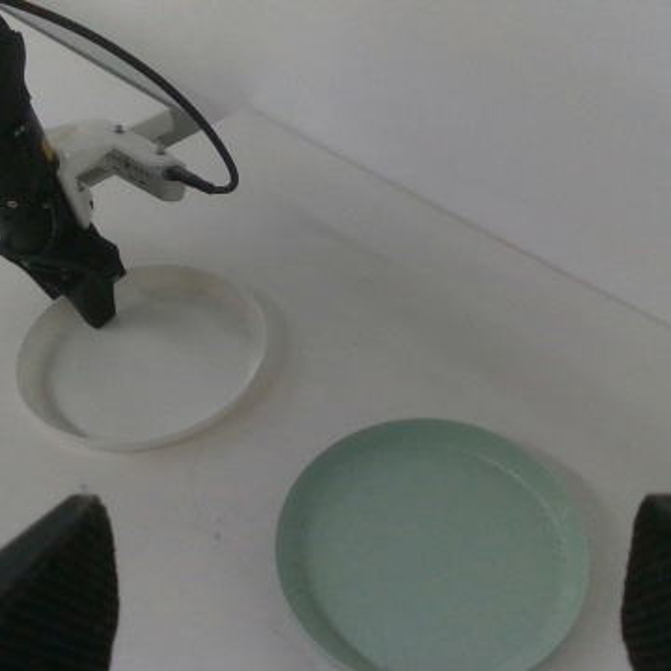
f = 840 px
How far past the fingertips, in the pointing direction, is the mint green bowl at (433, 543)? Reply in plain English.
Something like 351 millimetres.

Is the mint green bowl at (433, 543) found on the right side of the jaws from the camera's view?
Yes

